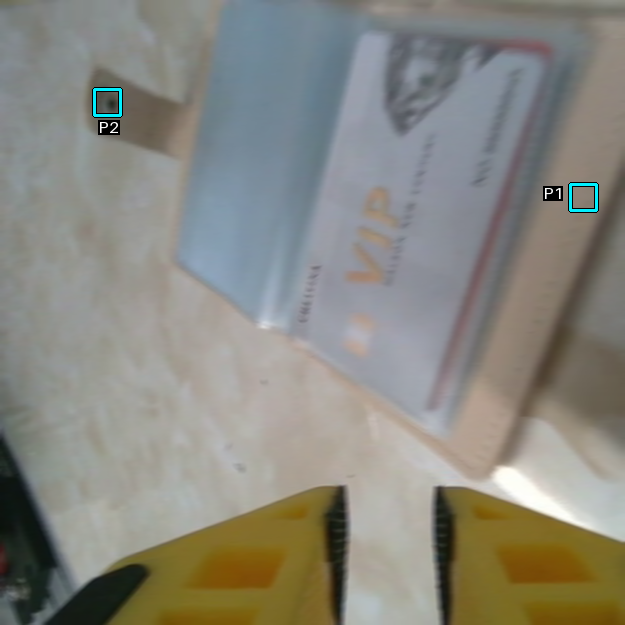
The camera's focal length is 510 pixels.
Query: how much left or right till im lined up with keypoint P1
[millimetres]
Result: 40 mm right
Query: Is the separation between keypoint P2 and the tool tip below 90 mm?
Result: no
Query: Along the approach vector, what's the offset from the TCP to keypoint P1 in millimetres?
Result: approx. 38 mm
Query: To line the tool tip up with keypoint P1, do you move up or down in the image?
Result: up
